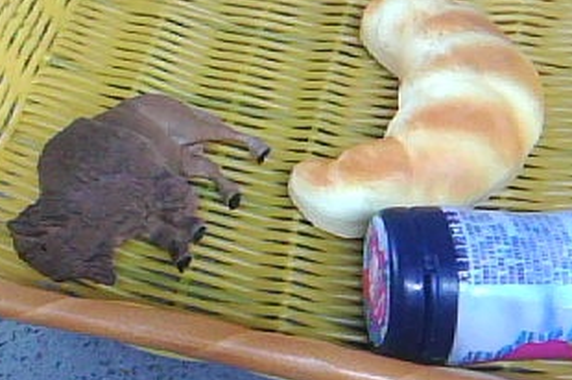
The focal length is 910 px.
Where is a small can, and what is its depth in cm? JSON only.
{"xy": [523, 285], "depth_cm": 25.5}
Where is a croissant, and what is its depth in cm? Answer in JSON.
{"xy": [429, 113], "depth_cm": 30.2}
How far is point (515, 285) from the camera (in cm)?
25.6
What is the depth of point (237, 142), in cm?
32.4
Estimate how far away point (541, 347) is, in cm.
26.1
